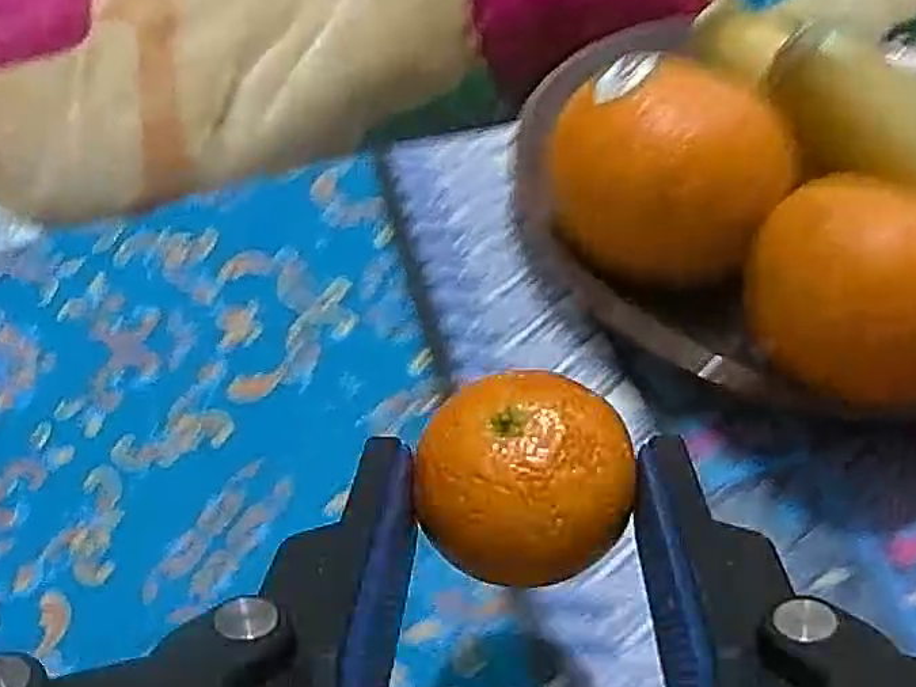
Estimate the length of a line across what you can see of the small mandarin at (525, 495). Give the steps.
Actual span ≈ 3.2 cm
Edge pixels: (525, 369), (525, 588)
Span in the image = 588 - 369 = 219 px
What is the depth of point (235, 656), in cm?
7.0
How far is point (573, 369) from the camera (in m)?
0.217
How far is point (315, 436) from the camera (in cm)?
20.1
